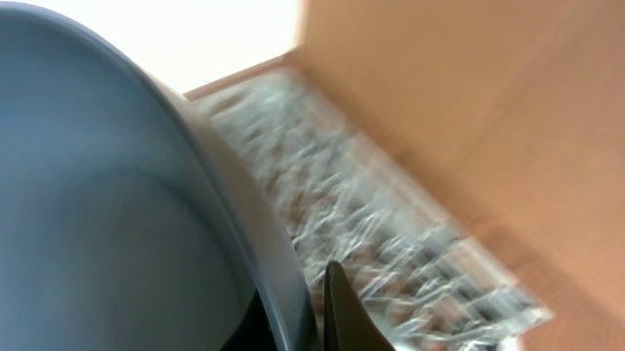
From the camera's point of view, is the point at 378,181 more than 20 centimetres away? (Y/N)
Y.
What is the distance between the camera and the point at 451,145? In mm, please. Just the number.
496
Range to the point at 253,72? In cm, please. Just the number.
66.5
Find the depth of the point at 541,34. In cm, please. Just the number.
34.2
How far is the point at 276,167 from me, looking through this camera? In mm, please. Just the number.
528
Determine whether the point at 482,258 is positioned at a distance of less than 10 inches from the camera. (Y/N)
N.
